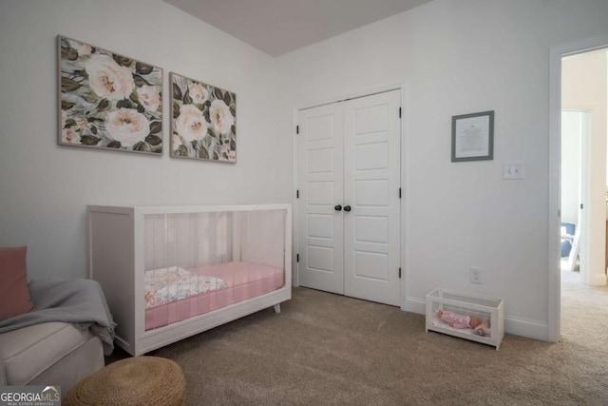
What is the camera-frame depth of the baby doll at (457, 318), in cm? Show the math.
Opposite edges: (436, 315), (482, 323)
Real span across the view ≈ 31.3 cm
Apparent span = √((482 − 436)² + (323 − 315)²) = 47 px
Focal length ≈ 320 px
Depth = focal length × real span / apparent span = 320 × 31.3 / 47 = 213.1 cm
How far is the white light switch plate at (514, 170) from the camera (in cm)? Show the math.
Opposite edges: (502, 171), (523, 171)
Real span across the view ≈ 14.3 cm
Apparent span = 523 − 502 = 21 px
Depth = focal length × real span / apparent span = 320 × 14.3 / 21 = 217.9 cm
